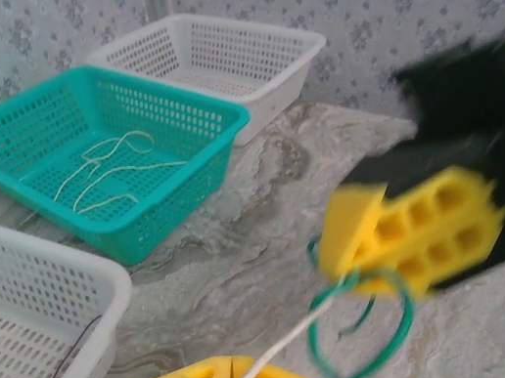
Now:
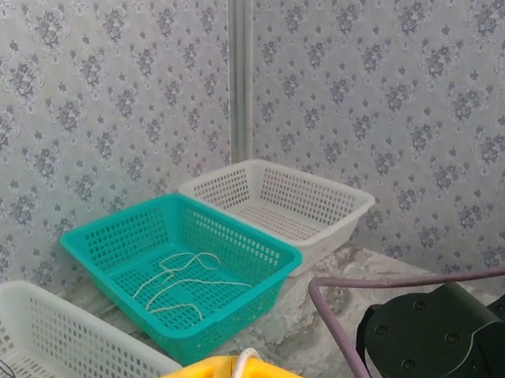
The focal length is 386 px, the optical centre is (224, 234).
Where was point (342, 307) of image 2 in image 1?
[301, 169]
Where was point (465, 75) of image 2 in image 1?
out of view
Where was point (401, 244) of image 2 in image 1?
[357, 93]
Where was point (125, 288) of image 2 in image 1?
[45, 191]
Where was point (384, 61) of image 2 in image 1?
out of view
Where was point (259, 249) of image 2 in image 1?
[197, 115]
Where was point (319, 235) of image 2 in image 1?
[266, 87]
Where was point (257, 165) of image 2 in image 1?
[181, 21]
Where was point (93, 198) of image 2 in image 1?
out of view
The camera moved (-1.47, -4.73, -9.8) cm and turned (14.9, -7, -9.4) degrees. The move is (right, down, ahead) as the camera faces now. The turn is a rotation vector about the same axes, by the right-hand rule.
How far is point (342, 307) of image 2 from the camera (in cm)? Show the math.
In image 1: (301, 169)
Lens distortion: small
Without the rotation = (301, 169) rotated by (-14.9, 7, 9.4) degrees = (353, 287)
Parallax in y = 287 - 307 = -20 px
Pixels from centre = 287 - 234 = 53 px
Depth = (focal length · move down - pixels from centre · move ahead) / parallax = (386 · (-4.73) - 53 · (-9.8)) / (-20) = (-1825.78 - (-519.4)) / (-20) = -1306.38 / (-20) = 65.3 cm
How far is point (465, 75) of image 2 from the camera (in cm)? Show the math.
In image 1: out of view, so can't triangulate
Estimated depth ≈ 62.5 cm
